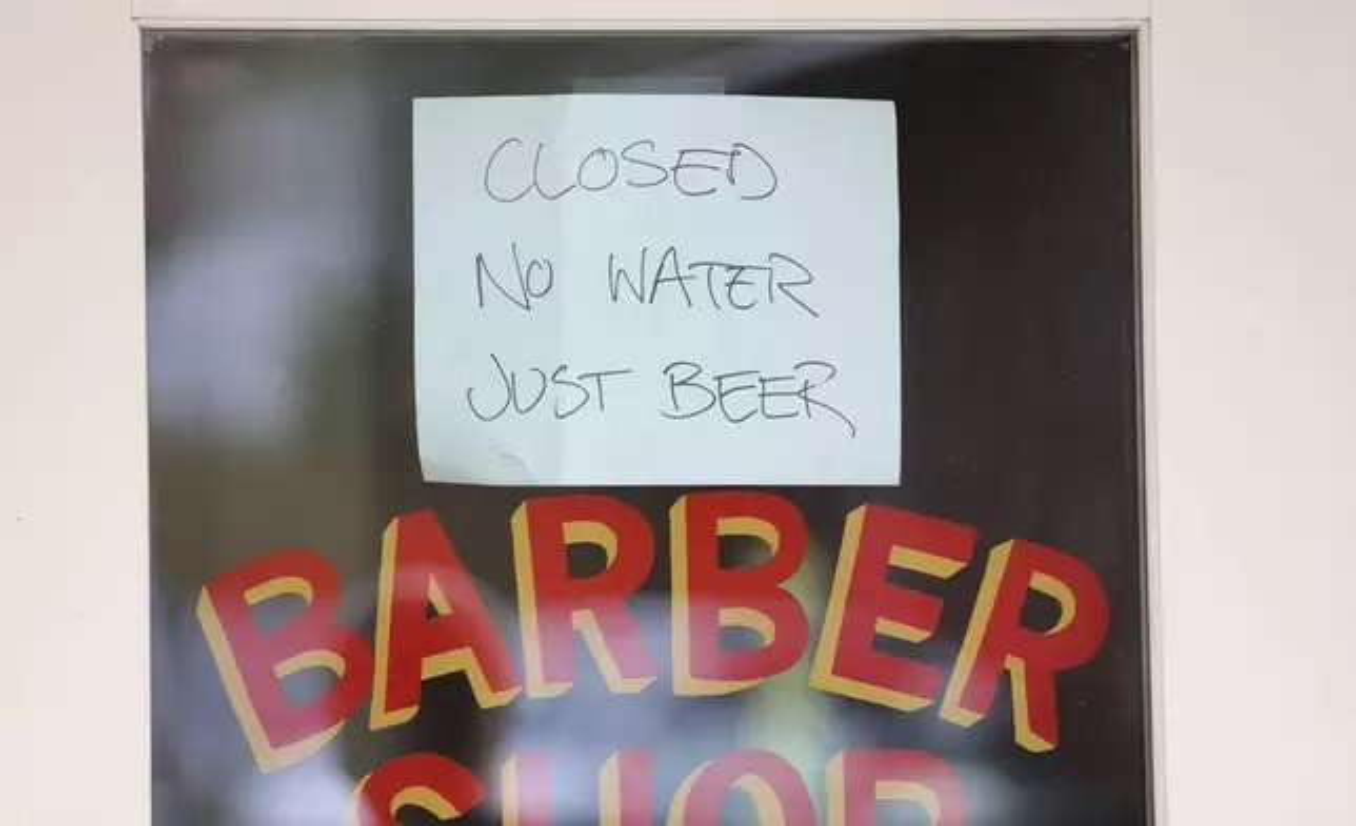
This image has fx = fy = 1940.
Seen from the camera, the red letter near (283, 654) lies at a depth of 43.7 in.
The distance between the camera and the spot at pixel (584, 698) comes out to 43.8 in.
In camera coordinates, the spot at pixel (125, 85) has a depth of 43.7 in.
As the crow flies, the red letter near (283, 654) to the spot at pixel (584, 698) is 6.9 in.
